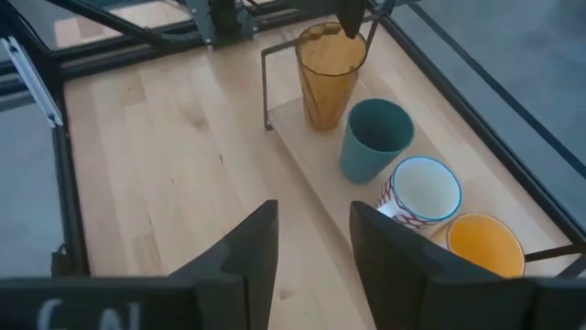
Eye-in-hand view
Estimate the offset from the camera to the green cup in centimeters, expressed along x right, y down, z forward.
(12.5, -4.6, 42.9)
